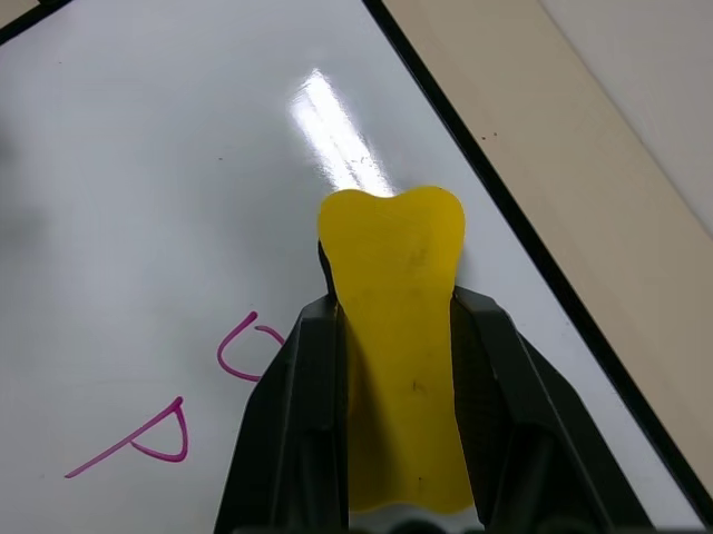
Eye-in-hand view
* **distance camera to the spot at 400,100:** 126 millimetres
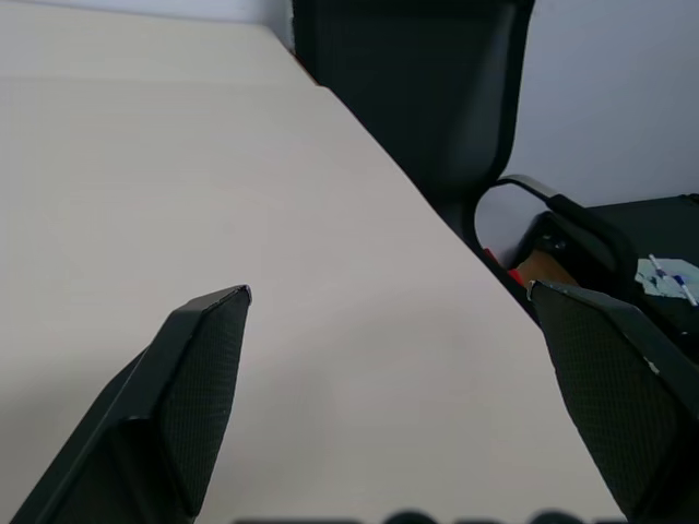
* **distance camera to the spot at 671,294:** 867 millimetres
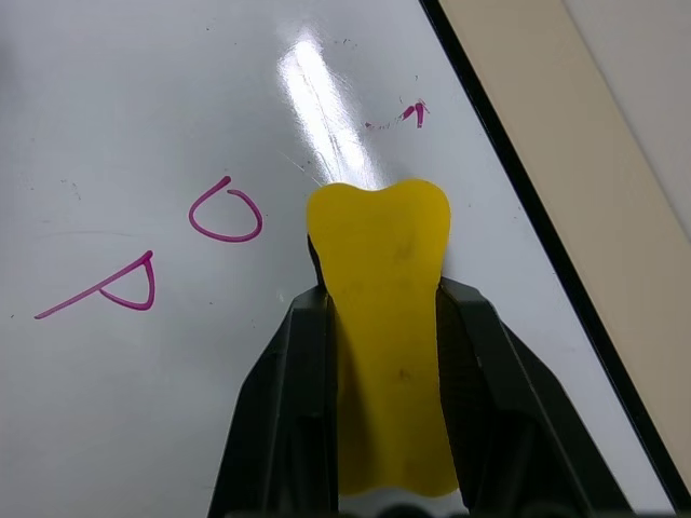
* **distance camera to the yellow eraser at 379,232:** 93 millimetres
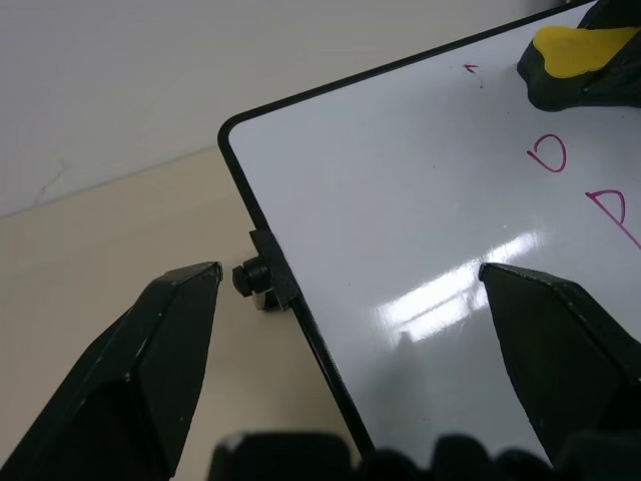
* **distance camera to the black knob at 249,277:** 148 millimetres
